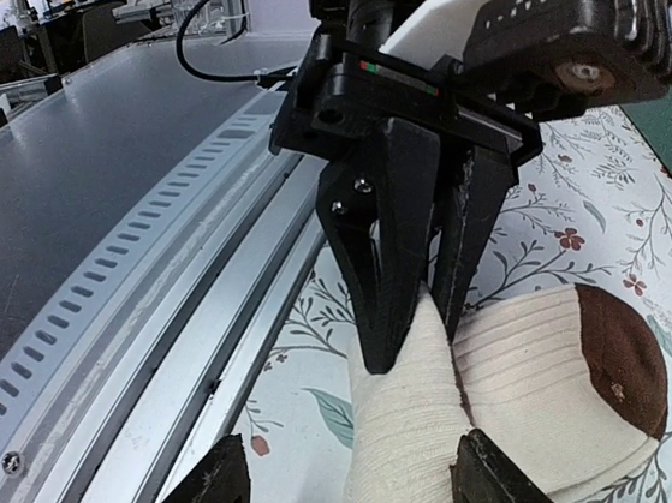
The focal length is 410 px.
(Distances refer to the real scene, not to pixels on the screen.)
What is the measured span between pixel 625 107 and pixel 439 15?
0.36m

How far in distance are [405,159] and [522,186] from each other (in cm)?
16.0

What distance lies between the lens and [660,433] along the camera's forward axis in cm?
11.2

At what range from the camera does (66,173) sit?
28.9 centimetres

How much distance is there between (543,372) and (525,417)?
0.02m

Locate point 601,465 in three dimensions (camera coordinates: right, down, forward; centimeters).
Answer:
(9.2, 7.5, 10.9)

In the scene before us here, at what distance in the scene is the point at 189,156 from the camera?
289mm

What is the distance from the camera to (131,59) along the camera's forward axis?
0.56m

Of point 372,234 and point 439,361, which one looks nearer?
point 439,361

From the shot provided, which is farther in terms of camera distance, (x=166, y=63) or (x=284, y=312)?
(x=166, y=63)

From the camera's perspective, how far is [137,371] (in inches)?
6.21

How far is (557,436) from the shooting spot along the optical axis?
4.73 inches

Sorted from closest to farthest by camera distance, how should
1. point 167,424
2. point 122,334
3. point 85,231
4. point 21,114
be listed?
point 167,424, point 122,334, point 85,231, point 21,114

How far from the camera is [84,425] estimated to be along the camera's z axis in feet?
0.45

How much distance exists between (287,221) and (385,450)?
5.96 inches

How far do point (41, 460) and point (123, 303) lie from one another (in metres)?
0.09

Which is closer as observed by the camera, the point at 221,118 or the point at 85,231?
the point at 85,231

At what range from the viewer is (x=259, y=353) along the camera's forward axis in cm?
16.5

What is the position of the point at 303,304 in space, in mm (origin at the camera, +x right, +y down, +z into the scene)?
(-15, 24, 183)

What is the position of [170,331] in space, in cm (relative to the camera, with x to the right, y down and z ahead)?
(-7.5, 3.7, 17.4)

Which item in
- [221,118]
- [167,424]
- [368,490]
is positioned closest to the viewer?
[368,490]

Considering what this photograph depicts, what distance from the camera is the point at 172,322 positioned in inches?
6.99

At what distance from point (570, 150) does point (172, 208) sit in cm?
29.4
